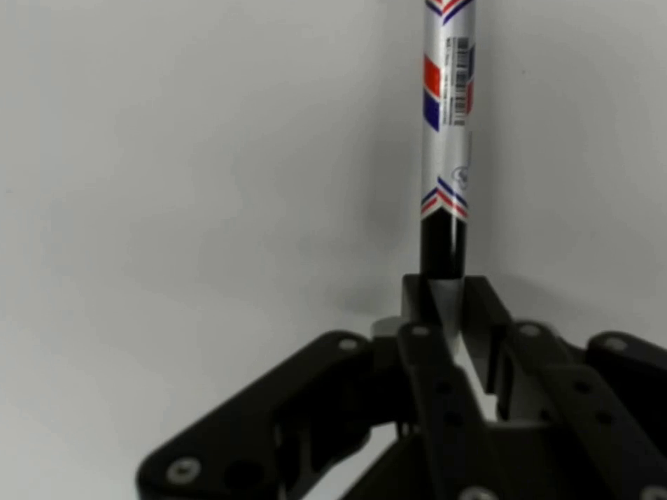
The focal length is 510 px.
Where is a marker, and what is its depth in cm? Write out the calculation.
Location: (445, 105)
Edges: (422, 137), (471, 138)
Span in pixels = sqrt((471 - 422)^2 + (138 - 137)^2) = 49 px
Physical span: about 1.5 cm
Distance from the camera = focal length * physical span / span in pixels = 510 * 1.5 / 49 = 15.6 cm
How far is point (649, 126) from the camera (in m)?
0.175
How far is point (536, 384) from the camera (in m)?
0.103
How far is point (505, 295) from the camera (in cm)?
19.8
